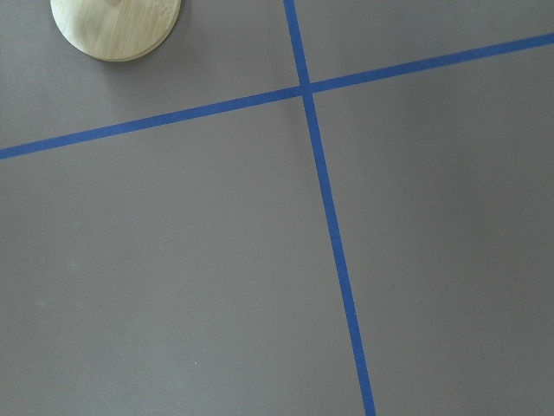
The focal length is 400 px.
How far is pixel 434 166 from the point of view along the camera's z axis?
1.283 feet

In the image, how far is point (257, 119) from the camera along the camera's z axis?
397mm

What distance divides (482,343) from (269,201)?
0.250m

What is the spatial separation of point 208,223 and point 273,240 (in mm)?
67

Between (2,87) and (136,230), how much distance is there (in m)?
0.200

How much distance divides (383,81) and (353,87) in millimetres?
29

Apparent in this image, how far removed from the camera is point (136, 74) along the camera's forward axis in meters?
0.400

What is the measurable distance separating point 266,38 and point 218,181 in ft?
0.484

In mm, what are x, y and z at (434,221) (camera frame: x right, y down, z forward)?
(153, 11, 392)

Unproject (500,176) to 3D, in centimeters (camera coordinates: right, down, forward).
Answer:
(21.6, -3.3, 38.9)

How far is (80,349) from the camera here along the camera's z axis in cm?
40.8

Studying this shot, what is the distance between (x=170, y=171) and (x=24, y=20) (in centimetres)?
21.3

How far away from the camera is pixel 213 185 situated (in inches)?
15.74

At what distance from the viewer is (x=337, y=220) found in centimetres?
39.6

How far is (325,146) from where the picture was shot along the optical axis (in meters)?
0.395

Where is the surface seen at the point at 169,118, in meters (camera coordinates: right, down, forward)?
(-0.107, -0.091, 0.400)

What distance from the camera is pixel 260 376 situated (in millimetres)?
402

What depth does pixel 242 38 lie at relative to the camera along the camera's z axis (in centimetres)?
39.6
